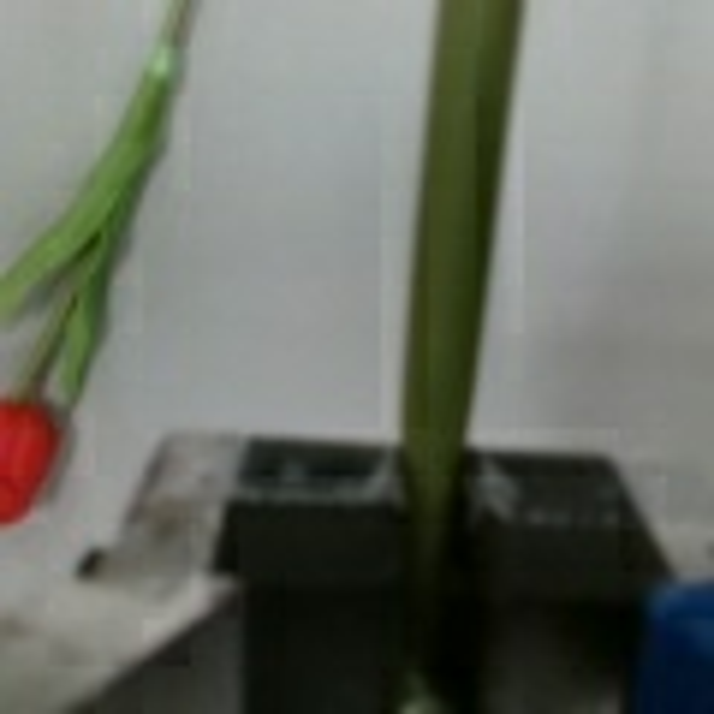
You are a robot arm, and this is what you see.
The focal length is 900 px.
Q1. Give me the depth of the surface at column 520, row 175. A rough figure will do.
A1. 0.31 metres.

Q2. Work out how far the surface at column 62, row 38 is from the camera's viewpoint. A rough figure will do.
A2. 0.30 metres.

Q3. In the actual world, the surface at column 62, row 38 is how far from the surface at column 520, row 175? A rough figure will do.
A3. 0.16 metres.

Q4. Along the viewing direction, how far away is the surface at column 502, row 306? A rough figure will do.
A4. 0.32 metres.

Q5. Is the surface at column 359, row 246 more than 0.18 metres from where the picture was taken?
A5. Yes.

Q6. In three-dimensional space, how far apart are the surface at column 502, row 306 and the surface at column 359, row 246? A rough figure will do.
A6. 0.06 metres.

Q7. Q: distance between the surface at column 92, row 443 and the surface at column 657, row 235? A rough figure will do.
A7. 0.22 metres.

